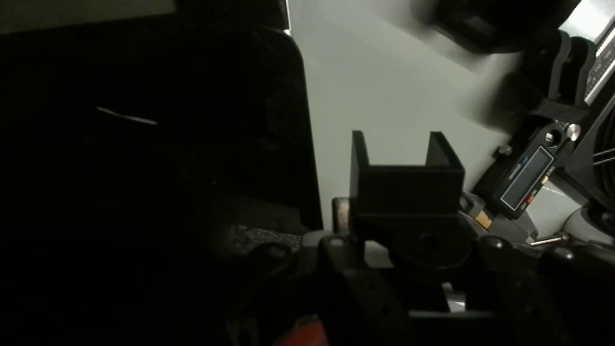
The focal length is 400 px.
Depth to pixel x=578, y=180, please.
Approximately 250 millimeters.

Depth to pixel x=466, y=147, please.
Approximately 236 millimeters.

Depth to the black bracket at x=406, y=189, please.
Approximately 133 millimeters.

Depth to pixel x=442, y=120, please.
Approximately 227 millimeters.

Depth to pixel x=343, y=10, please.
Approximately 197 millimeters.

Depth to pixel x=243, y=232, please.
Approximately 184 millimeters.

